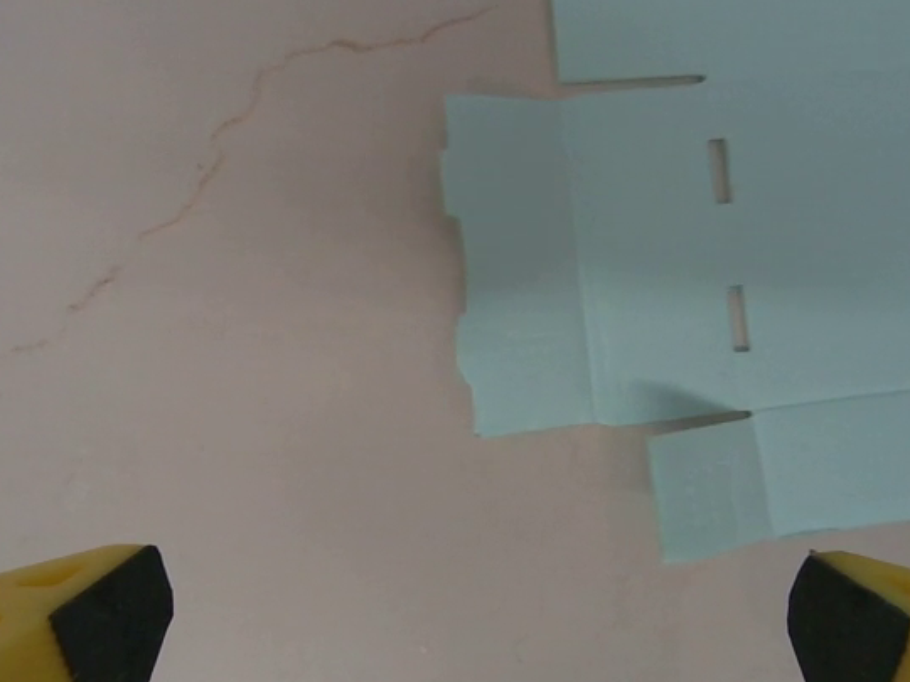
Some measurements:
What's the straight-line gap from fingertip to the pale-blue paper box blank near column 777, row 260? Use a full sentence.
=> From the end effector fingertips to the pale-blue paper box blank near column 777, row 260 it is 0.155 m.
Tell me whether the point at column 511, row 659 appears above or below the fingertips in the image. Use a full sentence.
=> The point at column 511, row 659 appears below the fingertips in the image.
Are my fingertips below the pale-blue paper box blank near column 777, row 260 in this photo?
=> Yes.
